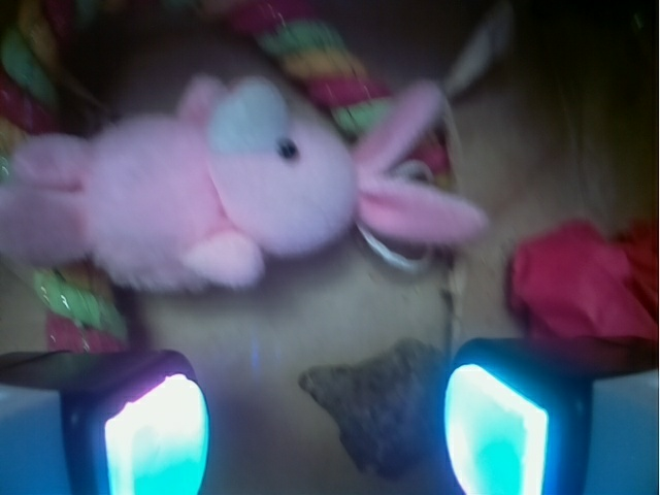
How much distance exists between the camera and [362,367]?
0.099 meters

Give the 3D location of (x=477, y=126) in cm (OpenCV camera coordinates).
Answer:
(4.9, -3.8, 10.0)

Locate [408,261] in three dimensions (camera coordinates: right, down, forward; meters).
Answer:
(0.028, 0.003, 0.100)

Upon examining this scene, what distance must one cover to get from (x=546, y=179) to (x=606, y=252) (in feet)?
0.124

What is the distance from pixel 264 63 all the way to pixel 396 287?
0.084 m

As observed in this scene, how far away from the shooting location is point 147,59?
0.105 meters

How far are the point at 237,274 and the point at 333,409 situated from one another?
5.0 centimetres

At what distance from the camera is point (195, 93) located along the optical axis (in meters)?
0.083

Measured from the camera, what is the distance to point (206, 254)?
7.3 centimetres

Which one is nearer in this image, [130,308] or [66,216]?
[66,216]

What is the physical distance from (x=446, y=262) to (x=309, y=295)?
44 millimetres

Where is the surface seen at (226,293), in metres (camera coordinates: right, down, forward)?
(-0.026, 0.012, 0.103)

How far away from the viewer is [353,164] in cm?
8.3

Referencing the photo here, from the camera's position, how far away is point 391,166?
0.280ft

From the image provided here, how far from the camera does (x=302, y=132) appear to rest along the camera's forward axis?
0.075m

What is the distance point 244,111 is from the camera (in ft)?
0.225

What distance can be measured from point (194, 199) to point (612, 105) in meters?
0.130

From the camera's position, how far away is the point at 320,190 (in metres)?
0.075

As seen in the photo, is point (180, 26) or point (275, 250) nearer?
point (275, 250)

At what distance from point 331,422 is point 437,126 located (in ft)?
0.290
